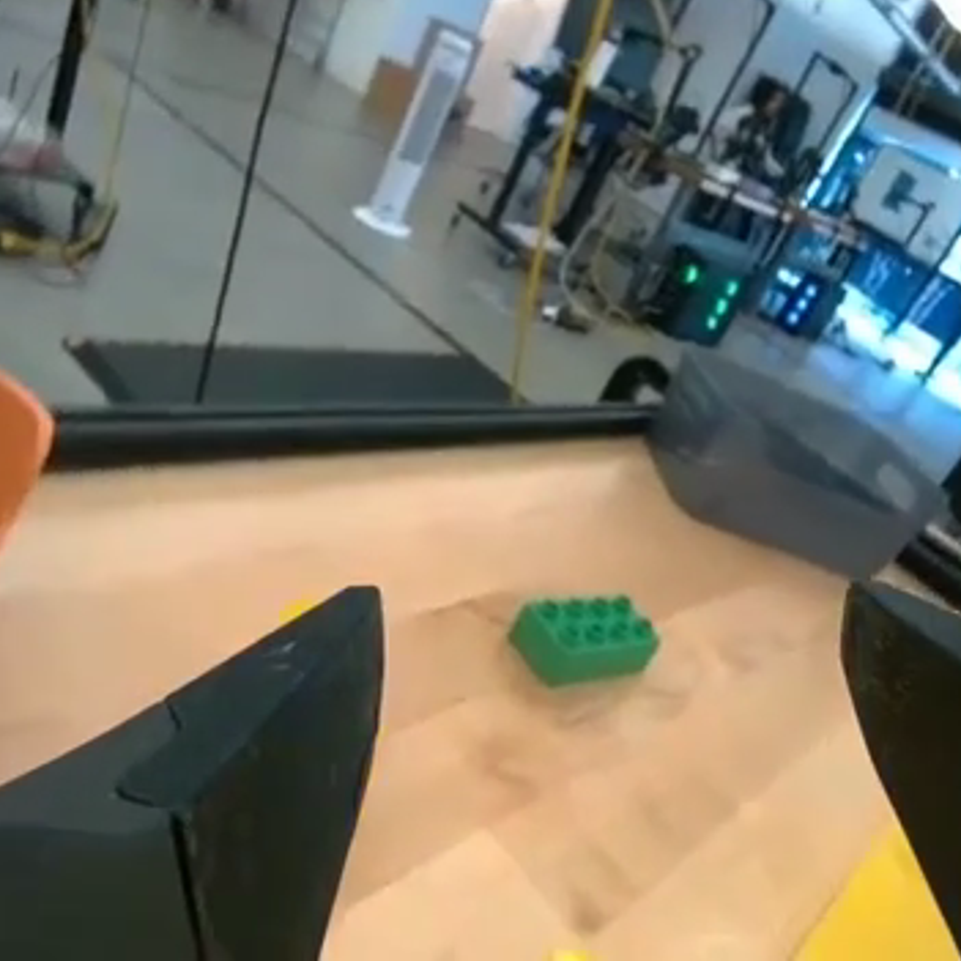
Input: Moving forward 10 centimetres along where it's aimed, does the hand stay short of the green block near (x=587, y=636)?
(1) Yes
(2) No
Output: 1
